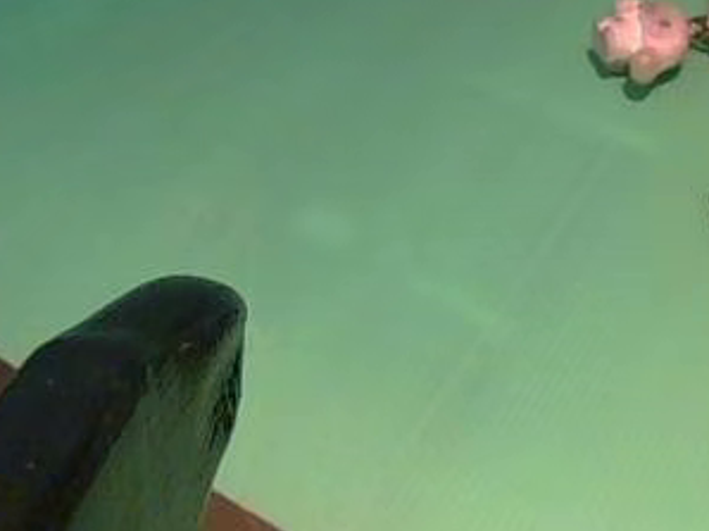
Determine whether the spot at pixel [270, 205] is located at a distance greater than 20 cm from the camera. yes
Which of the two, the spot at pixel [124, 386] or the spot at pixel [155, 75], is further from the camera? the spot at pixel [155, 75]
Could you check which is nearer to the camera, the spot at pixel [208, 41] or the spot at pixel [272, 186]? the spot at pixel [272, 186]
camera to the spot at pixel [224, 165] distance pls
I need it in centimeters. 36.7 cm
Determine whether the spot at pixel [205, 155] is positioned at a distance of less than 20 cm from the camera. no
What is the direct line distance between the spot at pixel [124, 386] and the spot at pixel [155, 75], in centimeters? 35.3 cm
